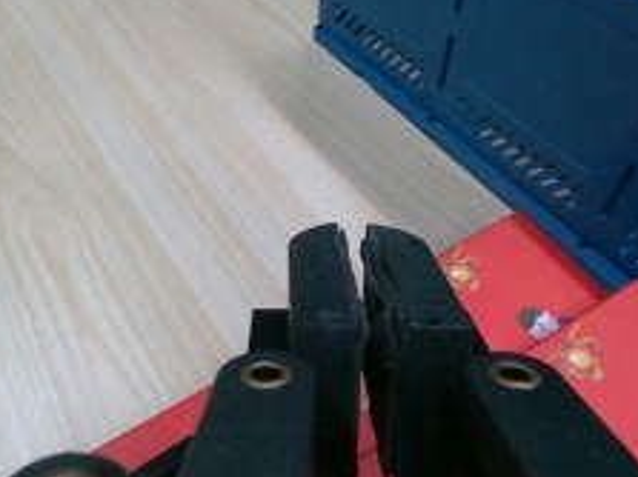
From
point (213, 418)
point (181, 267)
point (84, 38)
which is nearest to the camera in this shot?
point (213, 418)

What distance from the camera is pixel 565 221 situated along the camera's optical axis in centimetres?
23.6

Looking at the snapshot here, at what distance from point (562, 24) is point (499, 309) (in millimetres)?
92

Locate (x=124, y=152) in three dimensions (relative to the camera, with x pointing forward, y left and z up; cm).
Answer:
(26.3, 8.3, 3.7)

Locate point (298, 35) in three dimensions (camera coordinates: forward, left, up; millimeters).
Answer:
(315, 10, 103)

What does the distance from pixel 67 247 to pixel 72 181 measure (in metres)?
0.03

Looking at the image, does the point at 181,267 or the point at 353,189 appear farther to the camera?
the point at 353,189

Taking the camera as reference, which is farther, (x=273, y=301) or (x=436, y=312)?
(x=273, y=301)

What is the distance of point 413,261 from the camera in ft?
0.31

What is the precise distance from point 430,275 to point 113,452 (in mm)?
109

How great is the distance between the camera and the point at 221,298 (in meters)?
0.22

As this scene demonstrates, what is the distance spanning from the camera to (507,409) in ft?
0.22

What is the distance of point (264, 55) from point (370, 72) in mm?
54

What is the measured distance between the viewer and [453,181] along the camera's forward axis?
0.26m

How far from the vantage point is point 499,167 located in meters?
0.25

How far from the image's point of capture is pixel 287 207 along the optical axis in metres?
0.25

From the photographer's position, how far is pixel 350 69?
29.7 cm

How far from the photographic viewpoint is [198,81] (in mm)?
291

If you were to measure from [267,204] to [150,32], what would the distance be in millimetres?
132

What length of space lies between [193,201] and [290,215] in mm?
40

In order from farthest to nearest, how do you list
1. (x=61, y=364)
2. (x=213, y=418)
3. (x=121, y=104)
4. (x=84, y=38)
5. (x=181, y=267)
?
(x=84, y=38)
(x=121, y=104)
(x=181, y=267)
(x=61, y=364)
(x=213, y=418)

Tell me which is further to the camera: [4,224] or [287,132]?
[287,132]

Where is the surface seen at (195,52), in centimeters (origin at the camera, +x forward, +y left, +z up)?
(30.6, 6.1, 9.2)
